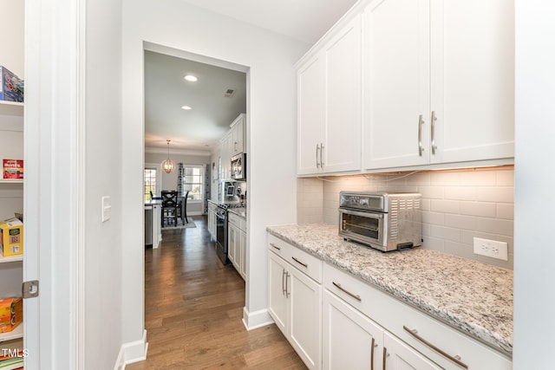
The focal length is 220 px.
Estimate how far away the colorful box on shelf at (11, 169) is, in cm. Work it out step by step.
Edges: (2, 169), (23, 169)
Actual size: about 9.8 cm
Size in pixels = 23 - 2 = 21 px
Depth = focal length * actual size / size in pixels = 220 * 9.8 / 21 = 102.7 cm
